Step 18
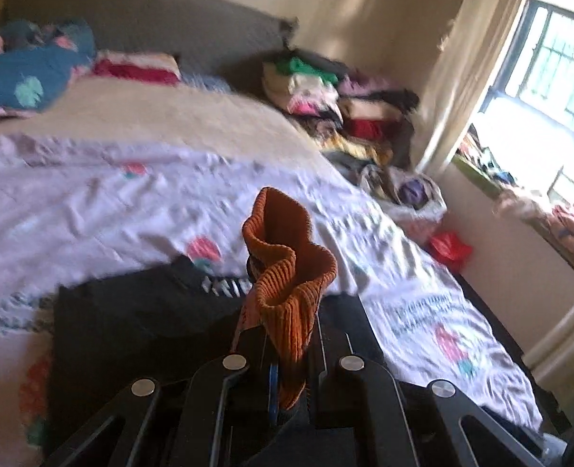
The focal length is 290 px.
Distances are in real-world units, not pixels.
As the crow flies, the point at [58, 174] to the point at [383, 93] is 1.9 meters.
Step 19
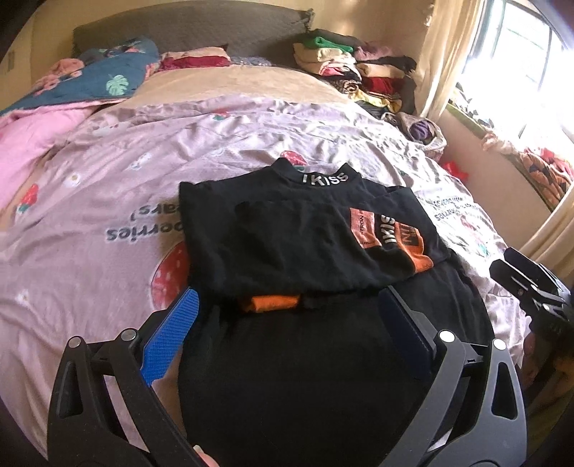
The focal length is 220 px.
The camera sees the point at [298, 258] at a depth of 0.2 meters.
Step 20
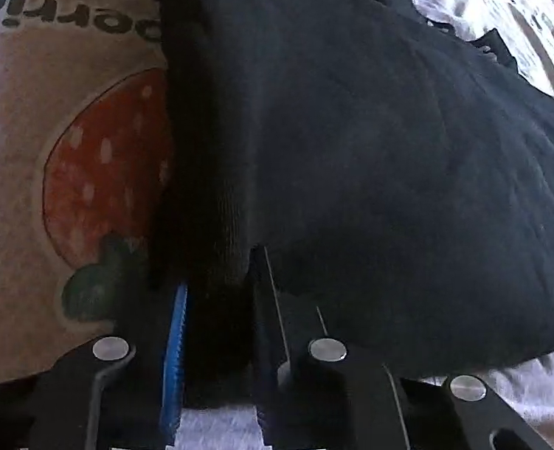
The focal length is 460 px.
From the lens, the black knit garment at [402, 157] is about 0.2 meters away.
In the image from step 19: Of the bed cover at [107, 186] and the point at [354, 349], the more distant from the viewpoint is the bed cover at [107, 186].
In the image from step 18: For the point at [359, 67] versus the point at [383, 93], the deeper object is the point at [359, 67].
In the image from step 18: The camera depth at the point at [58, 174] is 0.4 meters.
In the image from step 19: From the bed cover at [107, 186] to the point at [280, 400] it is 0.4 meters.
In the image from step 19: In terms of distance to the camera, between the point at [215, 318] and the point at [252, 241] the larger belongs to the point at [252, 241].
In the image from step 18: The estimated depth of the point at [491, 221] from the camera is 1.5 meters.
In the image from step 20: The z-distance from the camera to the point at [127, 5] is 0.2 meters.
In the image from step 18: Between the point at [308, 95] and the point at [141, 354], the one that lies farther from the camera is the point at [308, 95].
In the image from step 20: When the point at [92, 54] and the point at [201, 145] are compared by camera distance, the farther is the point at [92, 54].
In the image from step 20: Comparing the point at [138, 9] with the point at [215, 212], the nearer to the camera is the point at [215, 212].
